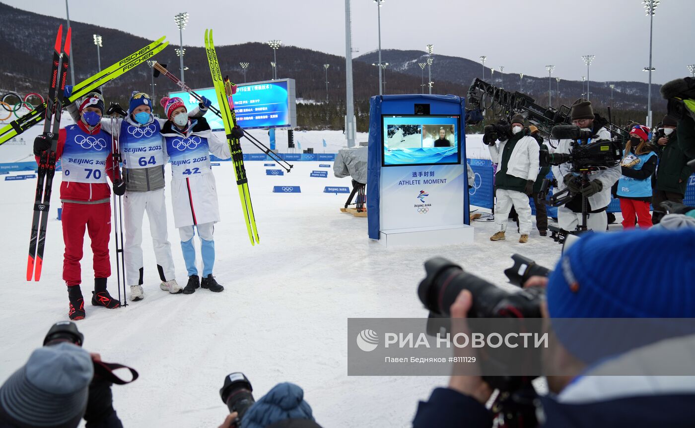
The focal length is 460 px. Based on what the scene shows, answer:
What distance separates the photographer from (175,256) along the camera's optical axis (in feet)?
18.3

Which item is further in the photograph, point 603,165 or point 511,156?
point 511,156

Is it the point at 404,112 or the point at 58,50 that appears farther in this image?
the point at 404,112

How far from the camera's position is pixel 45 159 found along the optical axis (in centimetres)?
366

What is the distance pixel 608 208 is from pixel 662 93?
472 cm

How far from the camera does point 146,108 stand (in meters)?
4.09

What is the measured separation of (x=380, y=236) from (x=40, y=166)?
12.3 ft

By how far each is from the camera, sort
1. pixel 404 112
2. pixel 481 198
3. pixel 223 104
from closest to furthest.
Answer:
1. pixel 223 104
2. pixel 404 112
3. pixel 481 198

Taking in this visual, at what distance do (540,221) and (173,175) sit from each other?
4.88 metres

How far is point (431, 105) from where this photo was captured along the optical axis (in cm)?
599

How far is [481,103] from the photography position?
24.8 feet

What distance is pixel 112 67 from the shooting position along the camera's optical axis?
4371 mm

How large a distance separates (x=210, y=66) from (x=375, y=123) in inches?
80.8

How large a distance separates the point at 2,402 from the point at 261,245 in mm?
4900

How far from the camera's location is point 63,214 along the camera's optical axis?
3.71 metres

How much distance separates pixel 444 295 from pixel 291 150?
97.0 feet

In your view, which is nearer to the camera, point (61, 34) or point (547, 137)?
point (61, 34)

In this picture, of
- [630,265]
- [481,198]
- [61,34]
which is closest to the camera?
[630,265]

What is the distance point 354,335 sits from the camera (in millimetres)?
3182

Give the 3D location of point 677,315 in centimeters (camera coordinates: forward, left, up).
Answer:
(58, -42, -13)

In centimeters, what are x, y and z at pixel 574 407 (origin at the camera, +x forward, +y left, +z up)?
(59, -29, -25)

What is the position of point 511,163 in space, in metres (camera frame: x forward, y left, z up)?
(5.98, -2.14, 0.65)

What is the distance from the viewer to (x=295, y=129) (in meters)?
49.2
